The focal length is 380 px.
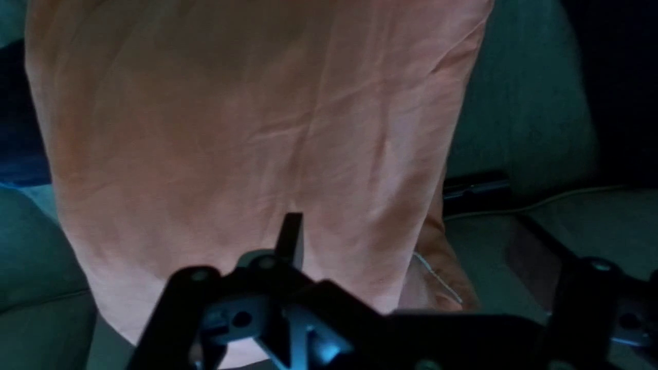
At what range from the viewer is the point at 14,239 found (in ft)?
2.317

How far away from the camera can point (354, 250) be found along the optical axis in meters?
0.249

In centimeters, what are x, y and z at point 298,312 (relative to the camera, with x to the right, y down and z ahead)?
(-0.8, 3.1, 9.1)

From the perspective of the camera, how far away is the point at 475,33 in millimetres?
231

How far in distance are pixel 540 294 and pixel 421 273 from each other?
0.205m

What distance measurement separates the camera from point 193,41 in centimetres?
20.6

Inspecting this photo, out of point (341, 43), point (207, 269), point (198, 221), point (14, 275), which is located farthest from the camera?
point (14, 275)

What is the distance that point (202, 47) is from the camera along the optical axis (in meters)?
0.205

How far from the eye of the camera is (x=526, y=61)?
467mm

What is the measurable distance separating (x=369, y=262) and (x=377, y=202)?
0.043 meters

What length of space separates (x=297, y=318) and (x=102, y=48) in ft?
0.694

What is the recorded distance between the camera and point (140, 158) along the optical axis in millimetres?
221

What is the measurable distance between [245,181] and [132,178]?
69mm

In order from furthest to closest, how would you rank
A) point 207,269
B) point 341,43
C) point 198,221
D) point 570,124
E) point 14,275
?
point 14,275 > point 570,124 > point 198,221 > point 341,43 > point 207,269

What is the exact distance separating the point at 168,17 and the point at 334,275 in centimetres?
18.5

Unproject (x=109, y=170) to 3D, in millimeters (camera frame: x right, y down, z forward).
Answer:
(-134, -9, 227)

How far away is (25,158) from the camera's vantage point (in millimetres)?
405

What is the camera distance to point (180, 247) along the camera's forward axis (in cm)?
23.9

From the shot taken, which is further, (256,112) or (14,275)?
(14,275)

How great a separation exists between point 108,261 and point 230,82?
152 mm

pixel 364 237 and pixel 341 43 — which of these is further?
pixel 364 237

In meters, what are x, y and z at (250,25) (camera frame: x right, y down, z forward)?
(-0.043, -0.086, 0.200)

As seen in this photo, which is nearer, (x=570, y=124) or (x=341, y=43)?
(x=341, y=43)
